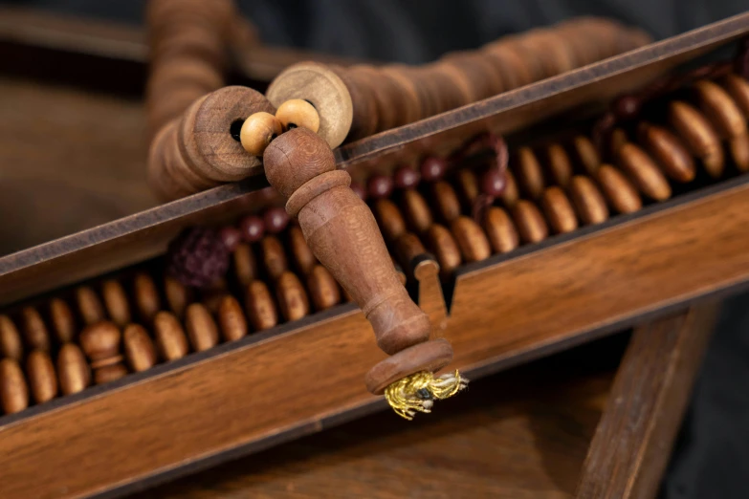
How long is the wooden bead at (x=697, y=136) physically (cm)? -> 2 cm.
What does the turned wooden handle at (x=343, y=235) measure lengthwise (cm)? -> 5 cm.
Which is closest to the camera between the turned wooden handle at (x=343, y=235) and the wooden bead at (x=697, y=136)? -> The turned wooden handle.
Give me the direct distance from the wooden bead at (x=697, y=136) to the turned wooden handle at (x=343, y=235). Report lengths in cm. -> 10 cm.
